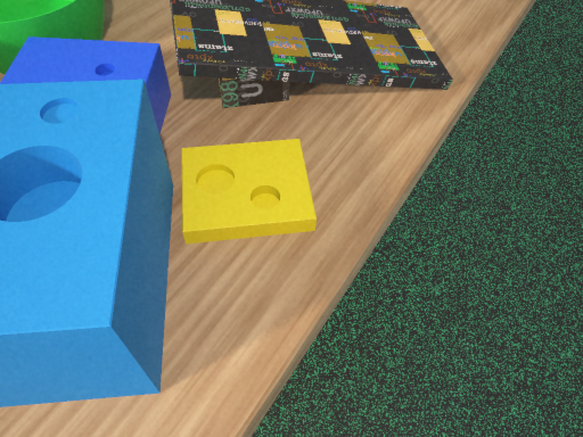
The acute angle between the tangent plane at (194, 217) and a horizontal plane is 0°.
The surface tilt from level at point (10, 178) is 90°.
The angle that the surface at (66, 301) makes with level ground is 0°.
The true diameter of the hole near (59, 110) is 16 millimetres.
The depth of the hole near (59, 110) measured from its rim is 3 millimetres.
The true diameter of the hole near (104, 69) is 11 millimetres.
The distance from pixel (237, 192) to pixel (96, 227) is 102 millimetres.
